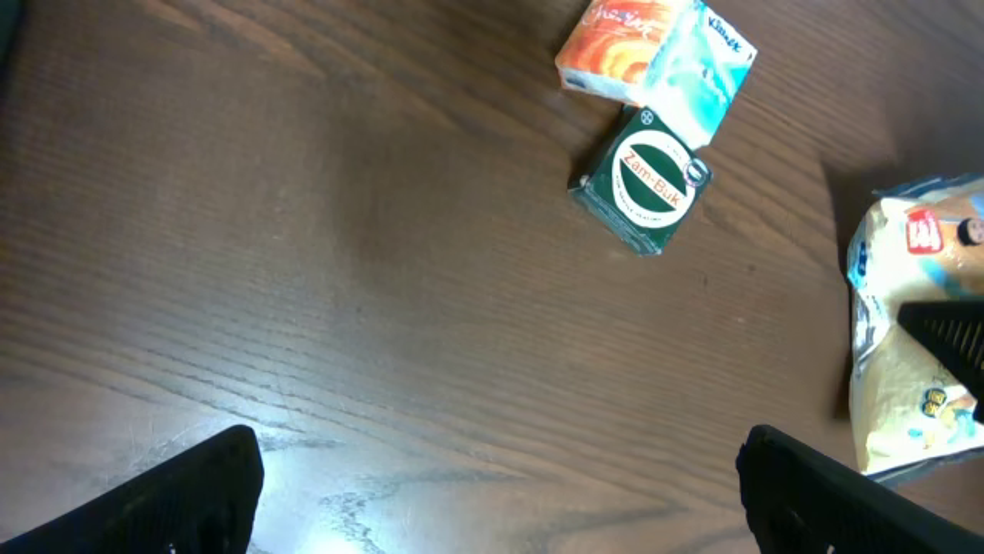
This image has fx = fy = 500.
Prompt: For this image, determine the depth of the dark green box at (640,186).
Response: about 11.2 inches

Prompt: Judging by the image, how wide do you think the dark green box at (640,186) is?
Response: about 2.4 inches

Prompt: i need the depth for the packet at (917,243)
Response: about 12.8 inches

